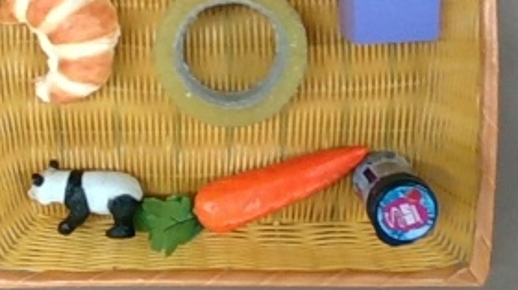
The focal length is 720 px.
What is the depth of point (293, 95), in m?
0.577
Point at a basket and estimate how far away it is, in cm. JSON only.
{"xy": [417, 98], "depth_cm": 57.2}
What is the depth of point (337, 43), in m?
0.570
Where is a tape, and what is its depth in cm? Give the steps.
Position in the image: (221, 108)
Edges: (164, 18), (298, 85)
Span in the image = sqrt((298 - 164)^2 + (85 - 18)^2) = 150 px
True span: about 11.0 cm
Depth = focal length * true span / span in the image = 720 * 11.0 / 150 = 52.8 cm
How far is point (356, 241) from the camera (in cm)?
56.9
